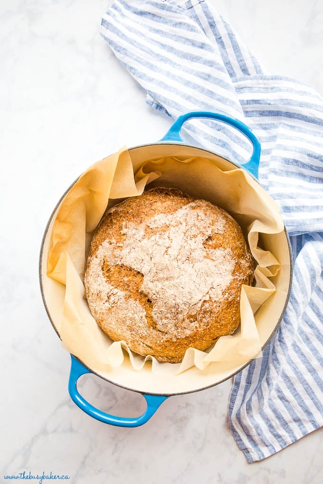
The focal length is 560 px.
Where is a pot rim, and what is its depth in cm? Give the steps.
Pixel: (156, 393)
Edges: (62, 195), (253, 358)
Size in the image = √((253 - 62)² + (358 - 195)²) = 251 px
Physical size ≈ 25.1 cm
Depth = focal length × physical size / size in the image = 560 × 25.1 / 251 = 56.0 cm
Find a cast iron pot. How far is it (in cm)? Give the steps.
Pixel: (192, 375)
Edges: (117, 423), (242, 123)
Size in the image = √((242 - 117)² + (423 - 123)²) = 325 px
Physical size ≈ 33.5 cm
Depth = focal length × physical size / size in the image = 560 × 33.5 / 325 = 57.7 cm
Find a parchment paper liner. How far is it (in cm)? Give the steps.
Pixel: (130, 185)
Edges: (52, 277), (281, 221)
Size in the image = √((281 - 52)² + (277 - 221)²) = 236 px
Physical size ≈ 25.1 cm
Depth = focal length × physical size / size in the image = 560 × 25.1 / 236 = 59.6 cm
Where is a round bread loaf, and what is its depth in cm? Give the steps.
Pixel: (167, 273)
Edges: (145, 355), (187, 195)
Size in the image = √((187 - 145)² + (355 - 195)²) = 165 px
Physical size ≈ 17.6 cm
Depth = focal length × physical size / size in the image = 560 × 17.6 / 165 = 59.7 cm
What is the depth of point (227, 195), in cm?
62.6
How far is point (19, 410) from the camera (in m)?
0.69
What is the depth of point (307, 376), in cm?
66.9
